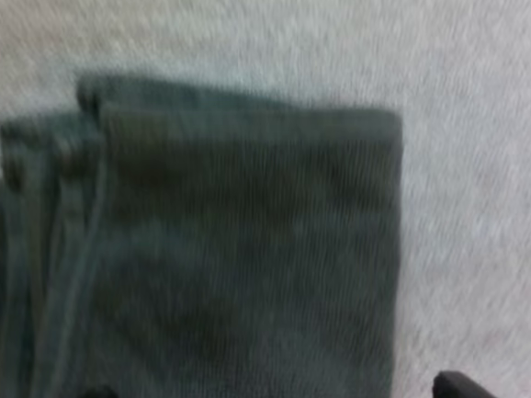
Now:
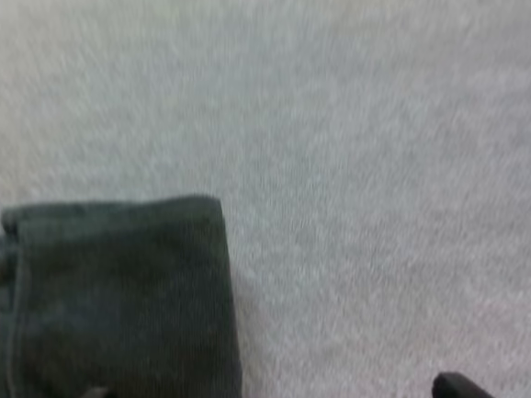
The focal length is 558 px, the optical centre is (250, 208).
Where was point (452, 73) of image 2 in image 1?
out of view
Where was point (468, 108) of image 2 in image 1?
out of view
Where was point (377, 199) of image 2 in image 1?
out of view
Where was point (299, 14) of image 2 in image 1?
out of view
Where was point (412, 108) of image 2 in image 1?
out of view
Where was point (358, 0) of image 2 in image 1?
out of view
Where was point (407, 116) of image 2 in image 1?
out of view
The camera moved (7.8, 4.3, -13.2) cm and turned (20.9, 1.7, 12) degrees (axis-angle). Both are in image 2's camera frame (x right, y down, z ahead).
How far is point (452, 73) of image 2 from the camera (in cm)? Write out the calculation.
In image 1: out of view, so can't triangulate
Estimated depth ≈ 38.5 cm
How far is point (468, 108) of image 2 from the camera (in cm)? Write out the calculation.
In image 1: out of view, so can't triangulate
Estimated depth ≈ 37.9 cm
